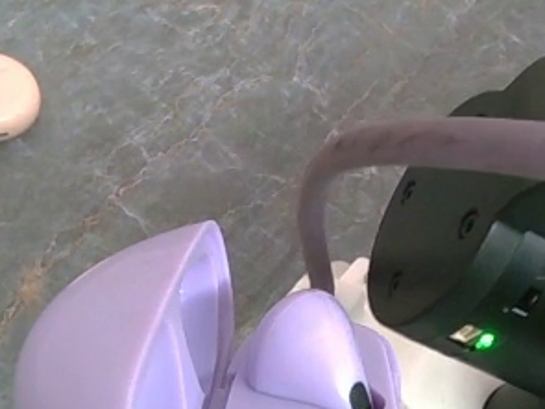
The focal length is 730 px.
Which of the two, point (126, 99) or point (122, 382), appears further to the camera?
point (126, 99)

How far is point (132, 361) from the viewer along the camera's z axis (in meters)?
0.064

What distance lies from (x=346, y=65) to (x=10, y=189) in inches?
8.89

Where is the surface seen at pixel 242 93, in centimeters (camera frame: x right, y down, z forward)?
(-1.7, -6.5, 43.5)

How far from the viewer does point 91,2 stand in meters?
0.445

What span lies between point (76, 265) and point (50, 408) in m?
0.290

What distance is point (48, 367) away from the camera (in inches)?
2.62

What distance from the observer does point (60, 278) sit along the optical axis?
338mm

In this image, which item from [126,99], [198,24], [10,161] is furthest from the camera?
[198,24]

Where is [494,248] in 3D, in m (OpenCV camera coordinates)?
(0.041, 0.008, 0.134)

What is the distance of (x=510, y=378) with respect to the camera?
0.506ft

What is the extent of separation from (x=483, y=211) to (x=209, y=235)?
0.069m

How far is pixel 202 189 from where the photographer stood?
38.8cm

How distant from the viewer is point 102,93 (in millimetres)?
407

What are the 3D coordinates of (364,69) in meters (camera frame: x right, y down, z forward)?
(0.061, -0.087, 0.476)

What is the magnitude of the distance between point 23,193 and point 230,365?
296 millimetres

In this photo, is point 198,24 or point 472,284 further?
point 198,24

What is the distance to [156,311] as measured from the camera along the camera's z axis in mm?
70

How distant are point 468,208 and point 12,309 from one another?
24.2cm

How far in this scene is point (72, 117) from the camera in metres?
0.393

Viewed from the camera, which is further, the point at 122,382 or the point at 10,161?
the point at 10,161

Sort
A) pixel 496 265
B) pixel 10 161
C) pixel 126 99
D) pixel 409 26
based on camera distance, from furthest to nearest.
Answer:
pixel 409 26, pixel 126 99, pixel 10 161, pixel 496 265
